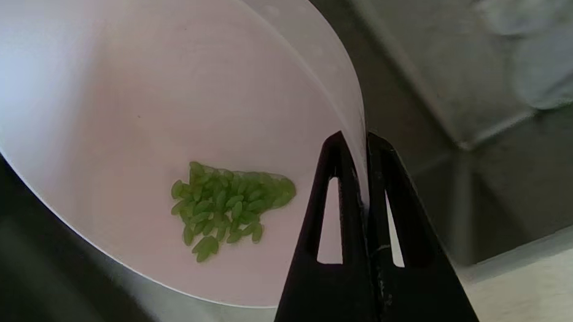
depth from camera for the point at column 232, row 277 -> 190 millimetres
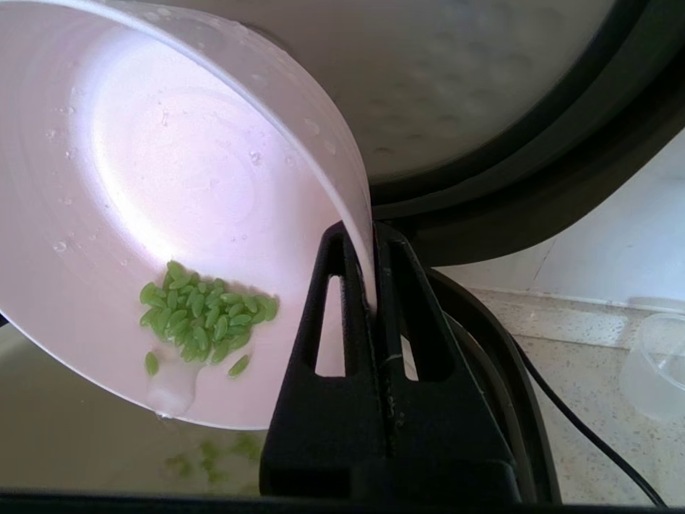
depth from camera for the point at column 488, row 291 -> 466 millimetres
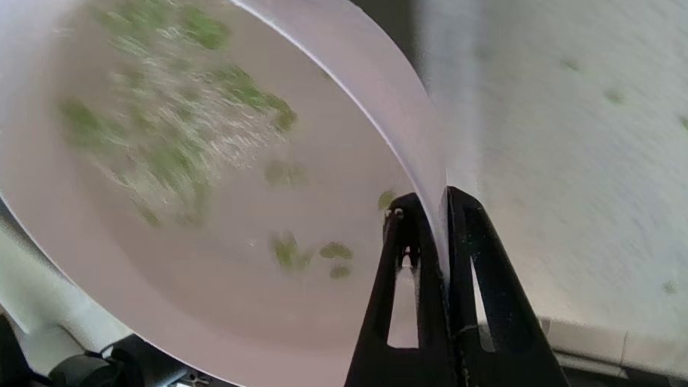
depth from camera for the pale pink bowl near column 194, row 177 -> 208 millimetres
